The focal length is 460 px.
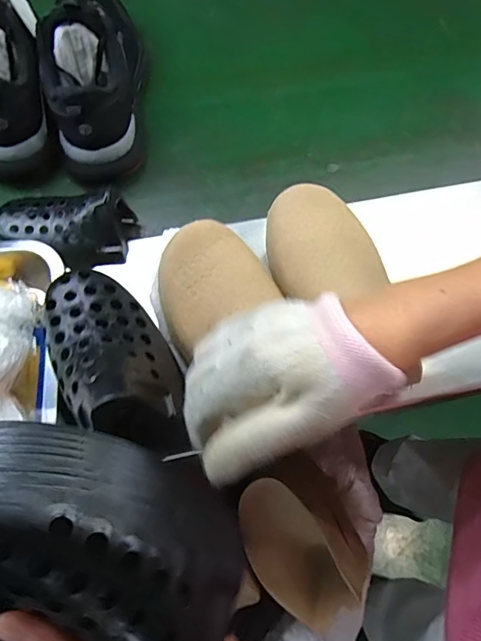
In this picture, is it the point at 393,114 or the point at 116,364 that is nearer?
the point at 116,364

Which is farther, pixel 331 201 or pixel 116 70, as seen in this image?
pixel 116 70

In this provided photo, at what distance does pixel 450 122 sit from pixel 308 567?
61.4 cm

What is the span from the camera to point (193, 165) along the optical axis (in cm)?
57.9

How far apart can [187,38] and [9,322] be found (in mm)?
498

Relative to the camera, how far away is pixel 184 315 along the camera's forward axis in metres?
0.405

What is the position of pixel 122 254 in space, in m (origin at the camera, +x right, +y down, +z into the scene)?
(-0.128, -0.072, 0.492)

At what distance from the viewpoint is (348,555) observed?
564mm

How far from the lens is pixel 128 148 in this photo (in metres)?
0.538

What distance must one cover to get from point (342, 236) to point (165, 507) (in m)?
0.286

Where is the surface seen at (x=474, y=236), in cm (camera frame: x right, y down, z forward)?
(29.3, -10.6, 57.1)

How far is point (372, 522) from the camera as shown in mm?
695

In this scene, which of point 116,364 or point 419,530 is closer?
point 116,364

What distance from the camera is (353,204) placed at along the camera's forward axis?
547mm

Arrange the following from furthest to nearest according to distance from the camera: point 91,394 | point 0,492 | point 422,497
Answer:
point 422,497, point 91,394, point 0,492

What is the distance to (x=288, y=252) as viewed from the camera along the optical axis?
411 millimetres

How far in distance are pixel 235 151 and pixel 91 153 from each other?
7.06 inches

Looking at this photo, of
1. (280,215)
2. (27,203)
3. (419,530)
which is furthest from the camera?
(419,530)

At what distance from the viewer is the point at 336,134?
23.58 inches

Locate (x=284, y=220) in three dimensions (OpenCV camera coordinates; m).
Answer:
(0.040, -0.092, 0.419)

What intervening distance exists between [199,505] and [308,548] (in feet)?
1.343

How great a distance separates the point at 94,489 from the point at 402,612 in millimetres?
806

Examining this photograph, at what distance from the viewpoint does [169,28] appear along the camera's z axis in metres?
0.644
